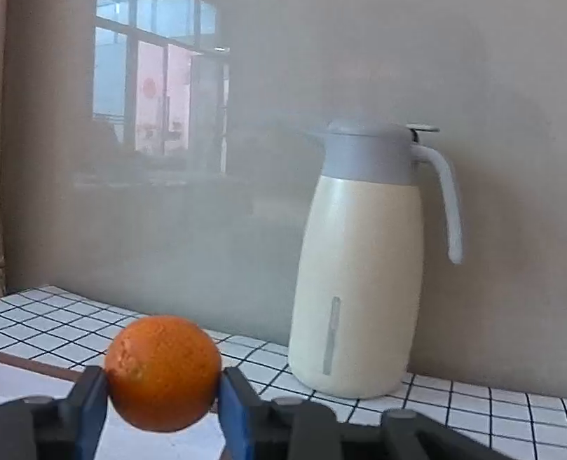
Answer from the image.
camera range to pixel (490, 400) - 534mm.
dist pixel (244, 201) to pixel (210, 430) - 342mm.
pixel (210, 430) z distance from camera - 387mm.
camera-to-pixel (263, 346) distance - 638mm.
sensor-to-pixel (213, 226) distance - 689mm.
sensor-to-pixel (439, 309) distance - 597mm.
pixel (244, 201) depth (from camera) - 669mm.
